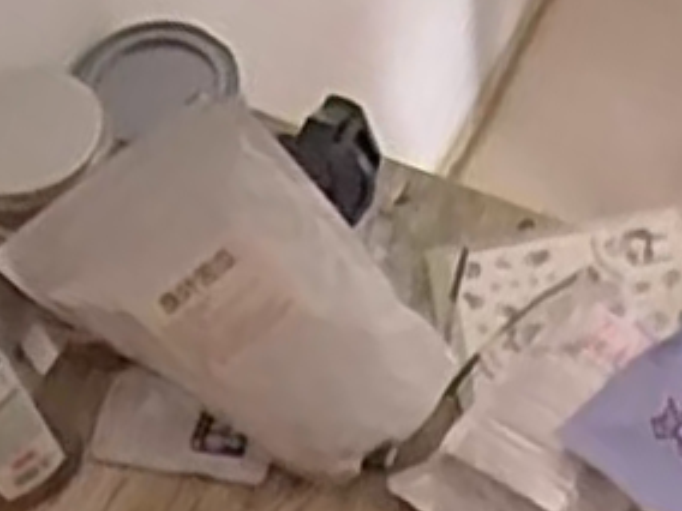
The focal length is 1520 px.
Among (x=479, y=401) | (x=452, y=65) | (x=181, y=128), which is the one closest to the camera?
(x=181, y=128)

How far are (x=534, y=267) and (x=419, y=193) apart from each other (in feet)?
0.31

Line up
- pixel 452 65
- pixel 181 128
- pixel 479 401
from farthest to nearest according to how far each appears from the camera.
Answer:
pixel 452 65 → pixel 479 401 → pixel 181 128

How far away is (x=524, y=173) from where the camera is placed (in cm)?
188.2

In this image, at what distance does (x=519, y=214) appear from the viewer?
1.01 metres

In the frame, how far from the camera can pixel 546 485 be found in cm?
85.7

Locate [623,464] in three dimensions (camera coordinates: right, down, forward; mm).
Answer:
(157, 117, 840)

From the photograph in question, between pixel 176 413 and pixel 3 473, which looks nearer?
pixel 3 473

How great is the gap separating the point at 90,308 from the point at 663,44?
128.4cm

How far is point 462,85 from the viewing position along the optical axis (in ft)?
5.99

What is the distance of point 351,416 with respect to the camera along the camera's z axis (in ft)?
2.83

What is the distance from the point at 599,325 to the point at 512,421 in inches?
3.17

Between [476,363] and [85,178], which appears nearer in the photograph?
[85,178]

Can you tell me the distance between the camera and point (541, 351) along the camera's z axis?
900 mm

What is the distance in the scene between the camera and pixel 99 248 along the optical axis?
834 millimetres

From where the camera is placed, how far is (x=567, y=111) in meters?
1.91

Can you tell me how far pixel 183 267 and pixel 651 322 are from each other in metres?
0.28

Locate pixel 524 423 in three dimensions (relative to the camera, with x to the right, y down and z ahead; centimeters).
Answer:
(10.6, 9.8, 88.0)

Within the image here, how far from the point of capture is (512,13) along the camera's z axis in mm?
1863

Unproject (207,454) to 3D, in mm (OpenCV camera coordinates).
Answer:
(-79, 120, 937)

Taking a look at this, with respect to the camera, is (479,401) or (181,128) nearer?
(181,128)

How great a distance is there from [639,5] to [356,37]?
45.3 centimetres

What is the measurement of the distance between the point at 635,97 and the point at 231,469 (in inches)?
45.50
